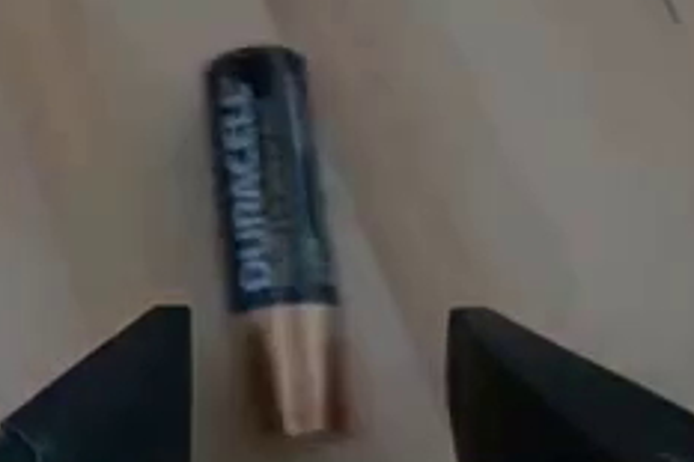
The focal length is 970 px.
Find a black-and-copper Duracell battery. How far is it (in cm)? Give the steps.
Location: (281, 272)
Endpoints: (256, 47), (297, 435)
Span in the image = sqrt((297 - 256)**2 + (435 - 47)**2) = 390 px
Actual span ~ 4.7 cm
Distance from the camera = focal length * actual span / span in the image = 970 * 4.7 / 390 = 11.7 cm
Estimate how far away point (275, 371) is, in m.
0.110
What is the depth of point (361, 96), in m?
0.133
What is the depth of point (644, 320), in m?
0.124
